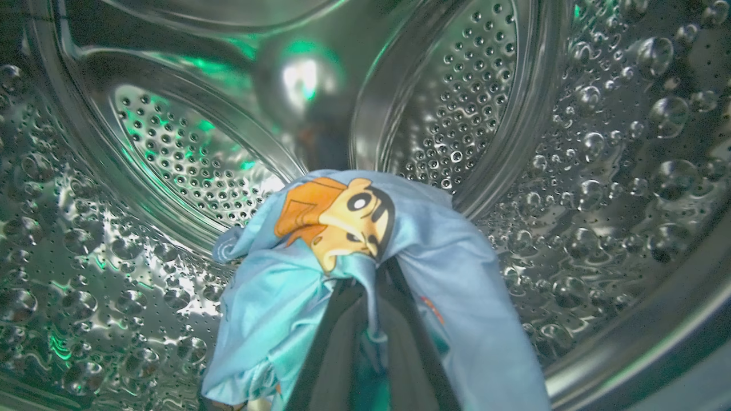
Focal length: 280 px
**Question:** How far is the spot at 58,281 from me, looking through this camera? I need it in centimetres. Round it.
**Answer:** 22 centimetres

